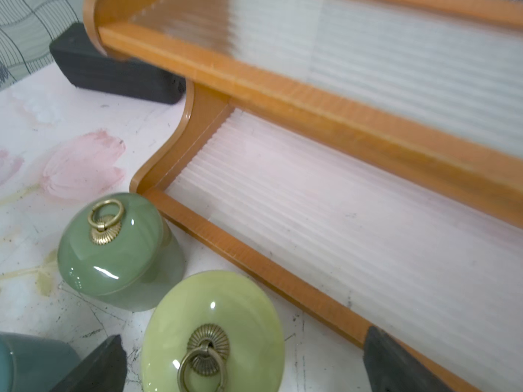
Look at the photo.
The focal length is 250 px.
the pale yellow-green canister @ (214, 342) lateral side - left
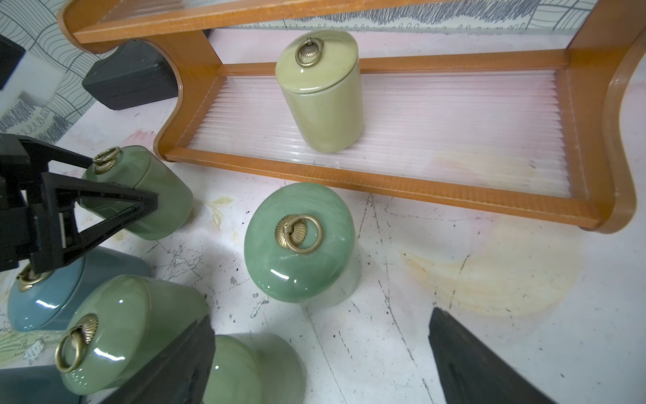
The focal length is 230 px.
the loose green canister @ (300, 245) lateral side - left
